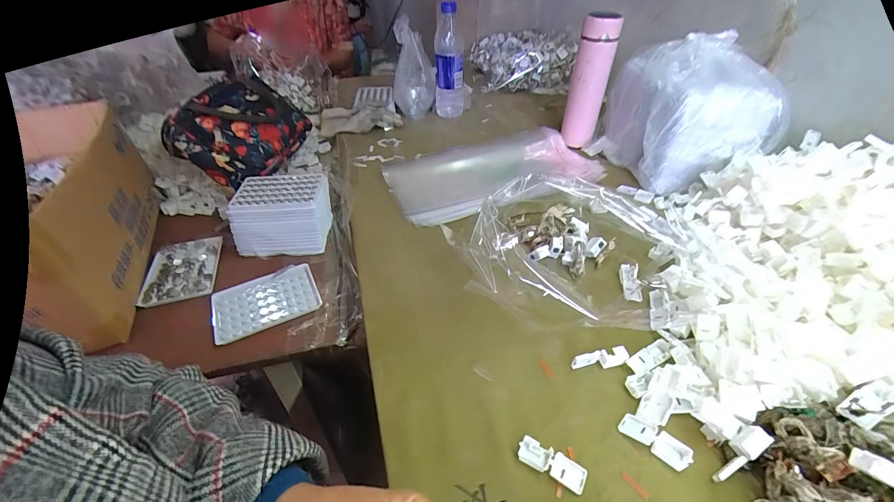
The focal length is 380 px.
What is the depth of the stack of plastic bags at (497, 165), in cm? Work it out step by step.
Edge pixels: (400, 208), (599, 162)
Actual size ≈ 35.6 cm
Size in the image = √((599 - 400)² + (208 - 162)²) = 204 px
Distance from the camera = focal length × actual size / size in the image = 380 × 35.6 / 204 = 66.3 cm
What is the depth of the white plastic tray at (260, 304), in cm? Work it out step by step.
Edge pixels: (211, 322), (315, 283)
Actual size ≈ 14.9 cm
Size in the image = √((315 - 211)² + (322 - 283)²) = 111 px
Distance from the camera = focal length × actual size / size in the image = 380 × 14.9 / 111 = 51.0 cm
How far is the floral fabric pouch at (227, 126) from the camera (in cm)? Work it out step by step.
Edge pixels: (188, 99), (277, 170)
Actual size ≈ 21.2 cm
Size in the image = √((277 - 188)² + (170 - 99)²) = 114 px
Distance from the camera = focal length × actual size / size in the image = 380 × 21.2 / 114 = 70.7 cm
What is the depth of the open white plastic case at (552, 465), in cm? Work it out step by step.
Edge pixels: (518, 443), (585, 483)
Actual size ≈ 6.4 cm
Size in the image = √((585 - 518)² + (483 - 443)²) = 78 px
Distance from the camera = focal length × actual size / size in the image = 380 × 6.4 / 78 = 31.2 cm
